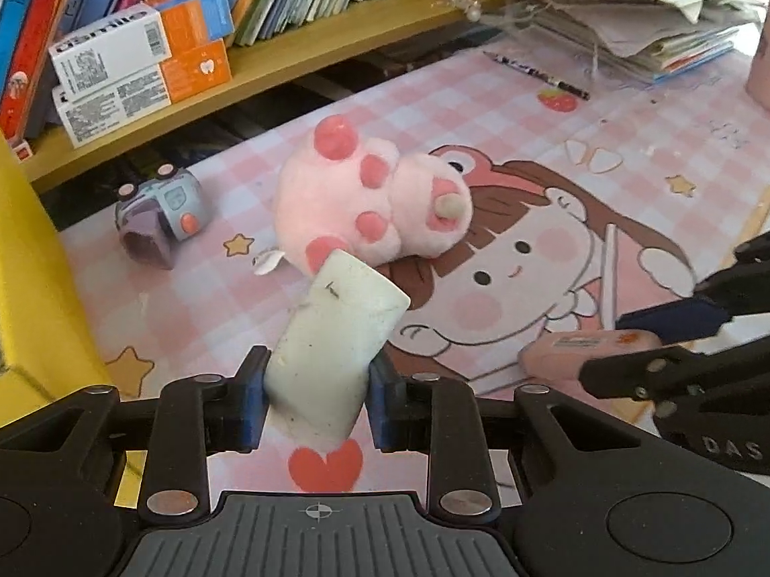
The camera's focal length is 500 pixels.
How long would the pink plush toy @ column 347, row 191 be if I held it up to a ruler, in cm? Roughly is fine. Somewhere around 10 centimetres.
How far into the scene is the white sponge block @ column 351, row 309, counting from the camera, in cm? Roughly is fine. It's roughly 14 centimetres from the lens.
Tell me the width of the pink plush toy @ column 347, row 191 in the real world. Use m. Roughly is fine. Something like 0.07 metres.
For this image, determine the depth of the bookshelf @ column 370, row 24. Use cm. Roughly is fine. About 47 centimetres from the camera.
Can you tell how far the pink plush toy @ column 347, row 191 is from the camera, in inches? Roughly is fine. About 10 inches.
